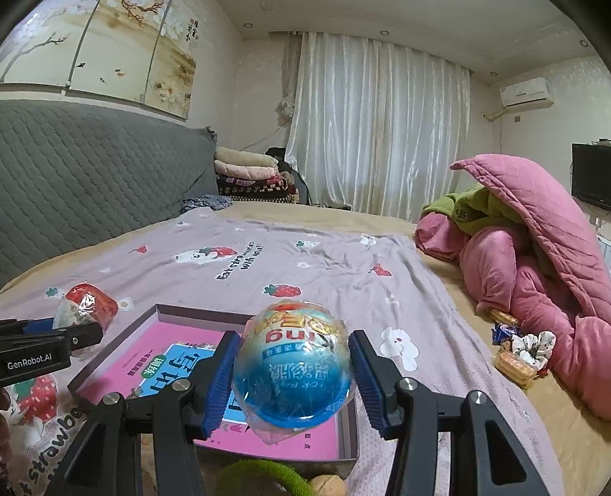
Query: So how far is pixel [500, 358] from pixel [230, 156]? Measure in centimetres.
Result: ~202.2cm.
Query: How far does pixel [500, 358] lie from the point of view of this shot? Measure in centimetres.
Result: ~28.3cm.
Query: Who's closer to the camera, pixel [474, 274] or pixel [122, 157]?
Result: Pixel [474, 274].
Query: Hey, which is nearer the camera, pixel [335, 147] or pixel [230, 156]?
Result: Pixel [230, 156].
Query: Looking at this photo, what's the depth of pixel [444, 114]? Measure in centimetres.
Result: ~238.8cm.
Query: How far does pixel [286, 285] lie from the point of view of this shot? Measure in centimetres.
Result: ~52.7cm.
